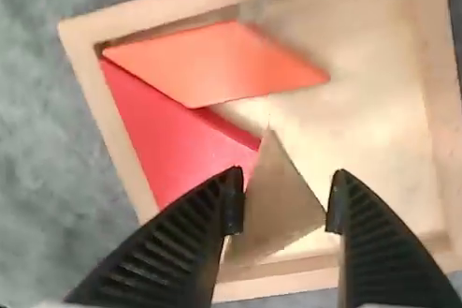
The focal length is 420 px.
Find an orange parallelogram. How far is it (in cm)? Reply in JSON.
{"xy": [214, 63], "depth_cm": 14.2}
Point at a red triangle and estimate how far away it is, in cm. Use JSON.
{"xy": [171, 139], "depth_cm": 15.4}
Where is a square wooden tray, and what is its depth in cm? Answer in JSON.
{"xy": [442, 59], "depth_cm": 13.1}
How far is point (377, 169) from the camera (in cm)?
15.5
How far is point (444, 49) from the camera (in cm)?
13.0
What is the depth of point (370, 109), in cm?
14.7
